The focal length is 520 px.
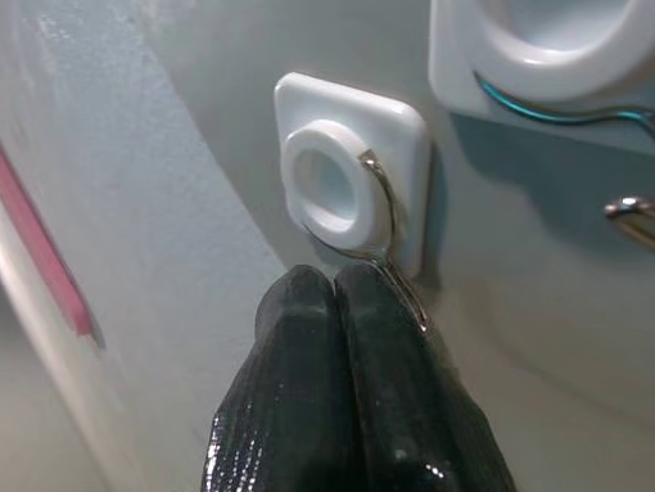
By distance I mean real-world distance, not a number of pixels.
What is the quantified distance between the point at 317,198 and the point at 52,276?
1.544 feet

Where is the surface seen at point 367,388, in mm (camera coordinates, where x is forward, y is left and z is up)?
(64, -5, -17)

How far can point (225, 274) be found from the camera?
20.6cm

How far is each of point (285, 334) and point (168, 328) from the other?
0.252 m

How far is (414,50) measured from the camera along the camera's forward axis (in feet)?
0.302

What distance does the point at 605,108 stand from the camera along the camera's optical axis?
67 mm

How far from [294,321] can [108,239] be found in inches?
11.36

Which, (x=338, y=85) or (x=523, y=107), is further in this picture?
(x=338, y=85)

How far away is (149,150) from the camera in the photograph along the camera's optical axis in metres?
0.216

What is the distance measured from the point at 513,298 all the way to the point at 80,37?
218mm

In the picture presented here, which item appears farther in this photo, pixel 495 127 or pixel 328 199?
pixel 328 199

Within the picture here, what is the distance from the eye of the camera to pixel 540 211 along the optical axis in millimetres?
86

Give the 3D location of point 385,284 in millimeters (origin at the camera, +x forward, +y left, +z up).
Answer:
(89, -10, -7)

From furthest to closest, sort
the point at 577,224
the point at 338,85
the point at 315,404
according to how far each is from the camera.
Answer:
the point at 338,85
the point at 577,224
the point at 315,404

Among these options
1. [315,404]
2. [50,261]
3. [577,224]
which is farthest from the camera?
[50,261]

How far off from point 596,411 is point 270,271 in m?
0.106

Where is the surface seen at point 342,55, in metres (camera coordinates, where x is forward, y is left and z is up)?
(0.106, -0.003, 0.038)

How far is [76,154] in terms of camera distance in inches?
12.04

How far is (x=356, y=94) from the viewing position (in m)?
0.103

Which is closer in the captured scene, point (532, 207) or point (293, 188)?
point (532, 207)

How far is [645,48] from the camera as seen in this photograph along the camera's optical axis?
2.37 inches

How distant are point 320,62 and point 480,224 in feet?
0.158

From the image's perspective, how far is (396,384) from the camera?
0.063 m
